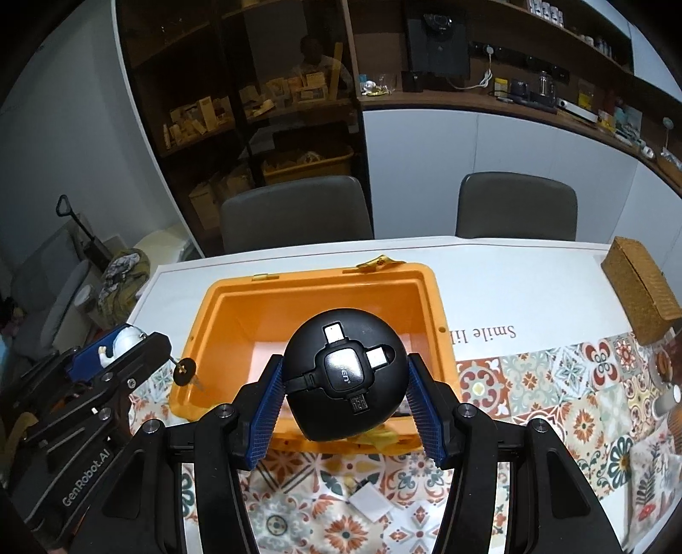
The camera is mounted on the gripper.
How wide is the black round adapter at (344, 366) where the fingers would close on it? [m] It measures about 0.051 m.
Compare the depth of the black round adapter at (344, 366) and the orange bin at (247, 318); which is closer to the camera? The black round adapter, it seems.
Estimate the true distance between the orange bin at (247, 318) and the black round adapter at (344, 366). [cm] It comes to 30.9 cm.
